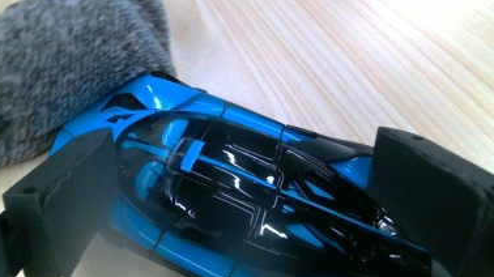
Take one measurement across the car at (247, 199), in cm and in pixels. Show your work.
True span ≈ 12.7 cm
Endpoints: (58, 133), (431, 264)
Apparent span = √((431 − 58)² + (264 − 133)²) = 395 px
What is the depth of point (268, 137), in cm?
10.3
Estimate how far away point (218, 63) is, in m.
0.156
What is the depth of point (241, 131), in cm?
10.5
